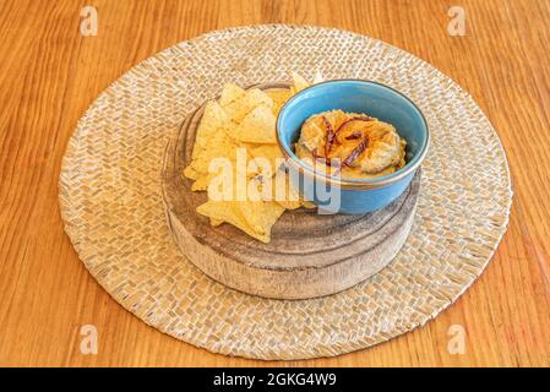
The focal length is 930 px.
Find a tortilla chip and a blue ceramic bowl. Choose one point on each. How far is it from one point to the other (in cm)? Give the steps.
Tortilla chip: pixel (210, 126), depth ≈ 78.2 cm
Blue ceramic bowl: pixel (354, 103), depth ≈ 77.0 cm
Difference in the image plane ≈ 12.2 cm
Depth difference = 78.2 − 77.0 = 1.2 cm
Straight-line distance = √(difference in the image plane² + depth difference²) = √(12.2² + 1.2²) = 12.3 cm
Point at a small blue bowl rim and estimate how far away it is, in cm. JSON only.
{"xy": [355, 181], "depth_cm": 69.3}
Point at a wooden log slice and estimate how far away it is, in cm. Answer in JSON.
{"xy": [292, 243], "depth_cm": 73.4}
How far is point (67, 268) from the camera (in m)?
0.78
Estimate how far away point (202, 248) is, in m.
0.74
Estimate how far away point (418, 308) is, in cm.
75.5
